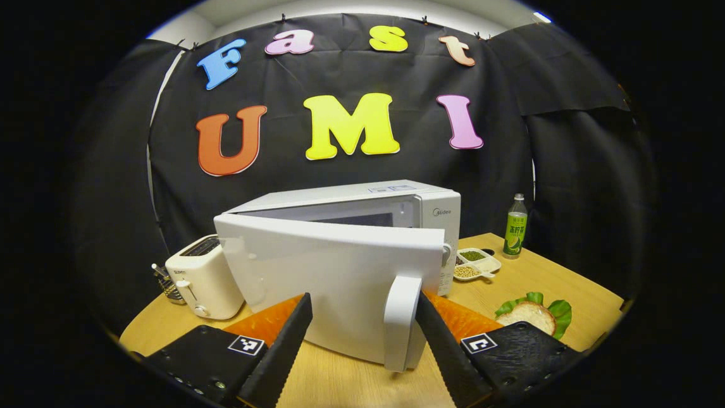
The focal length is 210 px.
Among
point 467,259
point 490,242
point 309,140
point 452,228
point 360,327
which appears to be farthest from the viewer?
point 309,140

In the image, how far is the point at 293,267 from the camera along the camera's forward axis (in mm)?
178

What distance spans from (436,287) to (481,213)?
2.546 feet

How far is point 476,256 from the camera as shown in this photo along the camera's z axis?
48.9cm

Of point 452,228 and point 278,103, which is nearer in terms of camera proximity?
point 452,228

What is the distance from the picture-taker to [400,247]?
13.2 centimetres

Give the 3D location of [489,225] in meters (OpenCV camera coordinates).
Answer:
(0.566, 0.104, 0.765)

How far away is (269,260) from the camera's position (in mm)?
192

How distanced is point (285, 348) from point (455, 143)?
84.4cm

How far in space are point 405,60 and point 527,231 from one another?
3.494ft

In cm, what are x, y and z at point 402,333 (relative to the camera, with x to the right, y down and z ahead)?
(2.8, 10.4, 11.4)

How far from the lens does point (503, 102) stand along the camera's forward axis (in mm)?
643

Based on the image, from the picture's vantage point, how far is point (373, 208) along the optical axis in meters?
0.32

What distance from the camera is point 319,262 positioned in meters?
0.16

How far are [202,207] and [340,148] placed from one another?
58.3 centimetres

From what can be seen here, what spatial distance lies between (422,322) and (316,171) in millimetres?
660

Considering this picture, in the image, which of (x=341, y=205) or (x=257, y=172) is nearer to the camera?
(x=341, y=205)

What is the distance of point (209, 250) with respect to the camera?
31.3 cm

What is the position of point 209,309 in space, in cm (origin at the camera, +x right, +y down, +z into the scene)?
(-30.3, 22.9, 25.8)

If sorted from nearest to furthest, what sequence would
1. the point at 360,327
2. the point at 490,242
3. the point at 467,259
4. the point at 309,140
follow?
the point at 360,327, the point at 467,259, the point at 490,242, the point at 309,140

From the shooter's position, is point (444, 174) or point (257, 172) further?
point (444, 174)

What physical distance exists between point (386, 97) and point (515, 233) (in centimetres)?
70.7

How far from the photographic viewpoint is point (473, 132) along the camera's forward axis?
70.8 cm
